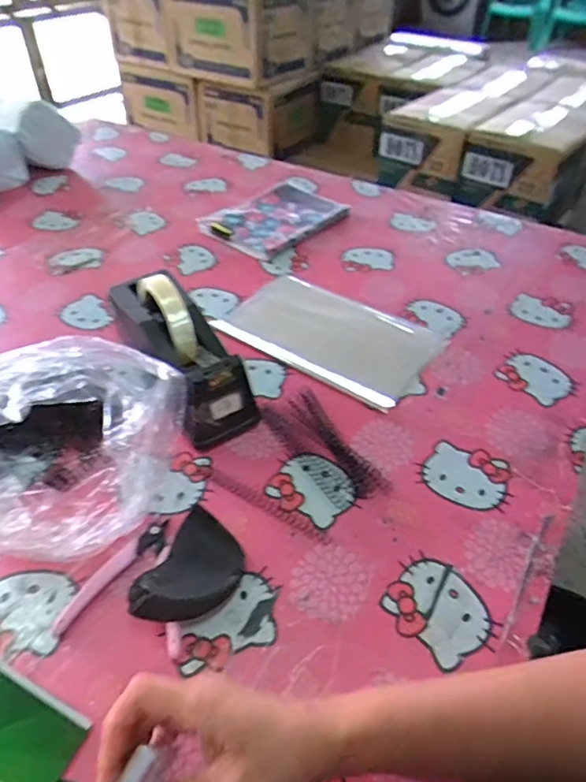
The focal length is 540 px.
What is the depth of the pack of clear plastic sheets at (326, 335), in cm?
68.2
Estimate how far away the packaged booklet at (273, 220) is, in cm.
91.6
